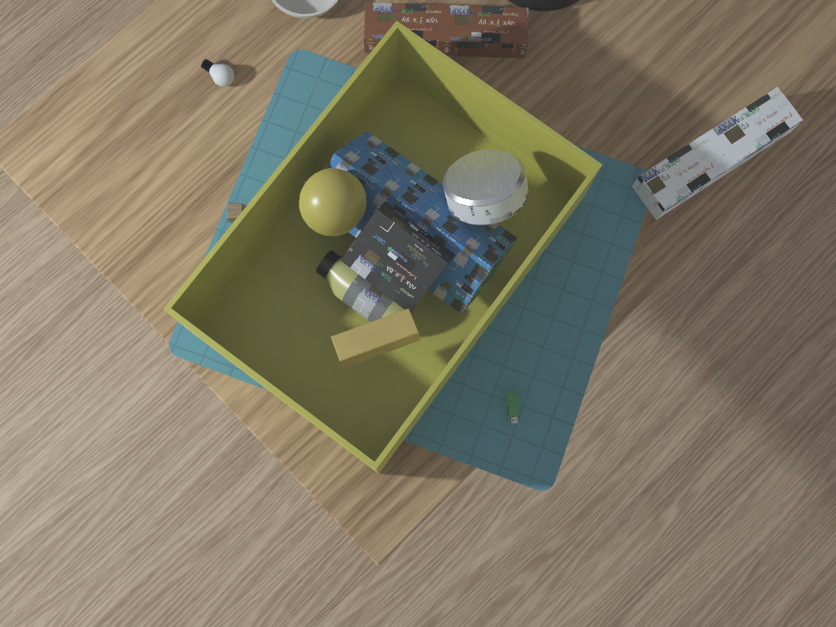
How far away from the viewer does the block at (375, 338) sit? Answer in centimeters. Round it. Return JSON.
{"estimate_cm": 102}
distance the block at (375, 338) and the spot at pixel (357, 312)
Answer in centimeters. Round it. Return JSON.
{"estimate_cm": 8}
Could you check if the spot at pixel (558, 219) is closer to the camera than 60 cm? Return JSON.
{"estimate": false}
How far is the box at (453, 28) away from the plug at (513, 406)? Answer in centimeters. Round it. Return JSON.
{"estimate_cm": 43}
